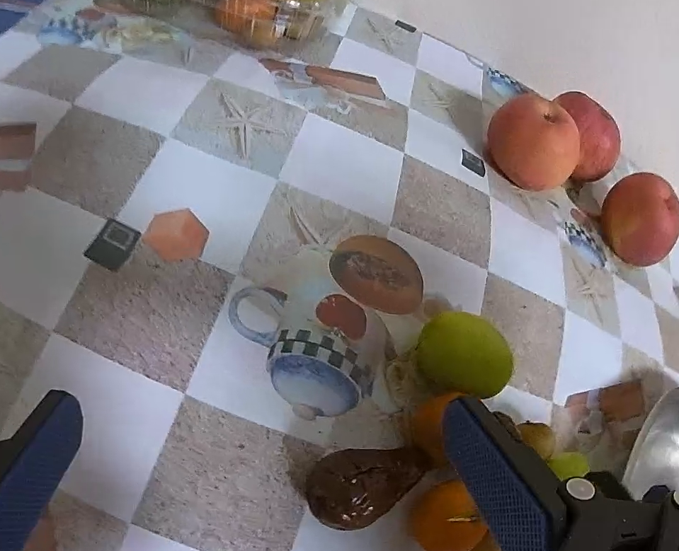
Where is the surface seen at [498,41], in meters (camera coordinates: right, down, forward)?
(0.160, -0.216, 0.351)

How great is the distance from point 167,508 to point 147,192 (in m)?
0.147

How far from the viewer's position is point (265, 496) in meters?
0.160

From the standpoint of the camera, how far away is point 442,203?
0.256 m

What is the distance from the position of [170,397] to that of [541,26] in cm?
41.6

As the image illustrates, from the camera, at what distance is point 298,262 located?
0.210 metres

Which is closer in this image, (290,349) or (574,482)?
(574,482)

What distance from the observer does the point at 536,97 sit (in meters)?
0.273

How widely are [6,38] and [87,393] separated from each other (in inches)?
10.54

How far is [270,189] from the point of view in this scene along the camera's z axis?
22.1 cm

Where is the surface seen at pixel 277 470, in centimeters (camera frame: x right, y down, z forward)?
(-2.3, 8.1, 16.6)

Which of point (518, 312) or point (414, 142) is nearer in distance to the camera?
point (518, 312)

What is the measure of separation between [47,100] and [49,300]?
13.1 cm

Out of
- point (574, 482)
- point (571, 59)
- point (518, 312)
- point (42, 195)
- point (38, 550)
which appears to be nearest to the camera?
point (574, 482)

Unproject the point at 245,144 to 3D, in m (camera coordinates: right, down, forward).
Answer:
(-0.051, -0.073, 0.229)

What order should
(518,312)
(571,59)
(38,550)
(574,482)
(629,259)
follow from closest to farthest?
(574,482)
(38,550)
(518,312)
(629,259)
(571,59)

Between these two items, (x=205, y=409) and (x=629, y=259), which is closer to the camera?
(x=205, y=409)

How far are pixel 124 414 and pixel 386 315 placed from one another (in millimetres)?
129

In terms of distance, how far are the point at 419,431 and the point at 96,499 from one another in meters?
0.136

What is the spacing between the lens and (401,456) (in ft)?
0.551

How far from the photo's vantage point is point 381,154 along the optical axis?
25.8 centimetres

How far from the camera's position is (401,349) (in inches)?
8.27

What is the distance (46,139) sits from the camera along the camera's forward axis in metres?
0.189
